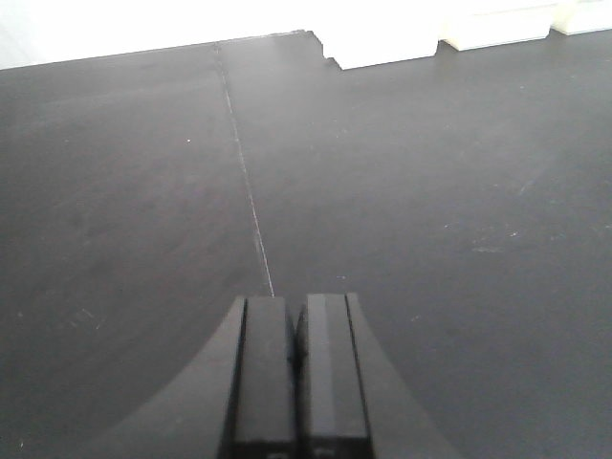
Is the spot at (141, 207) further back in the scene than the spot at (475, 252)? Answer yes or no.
Yes.

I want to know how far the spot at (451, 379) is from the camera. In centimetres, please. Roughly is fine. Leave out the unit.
25

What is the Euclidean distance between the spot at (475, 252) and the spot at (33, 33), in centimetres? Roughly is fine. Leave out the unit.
70

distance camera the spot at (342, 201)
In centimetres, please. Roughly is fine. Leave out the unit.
38

